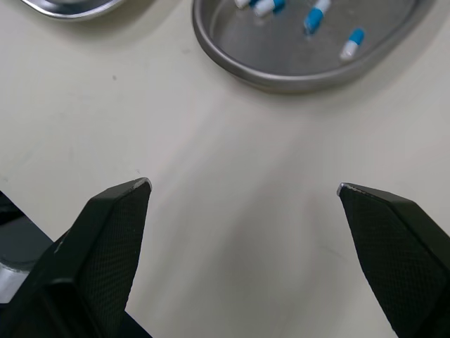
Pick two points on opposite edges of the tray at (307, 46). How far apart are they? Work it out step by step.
Actual size ≈ 10.0 cm
Edge pixels: (201, 46), (395, 46)
Apparent size = 395 − 201 = 194 px
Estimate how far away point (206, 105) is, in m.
0.166
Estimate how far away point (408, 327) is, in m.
0.065
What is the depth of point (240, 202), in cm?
14.8
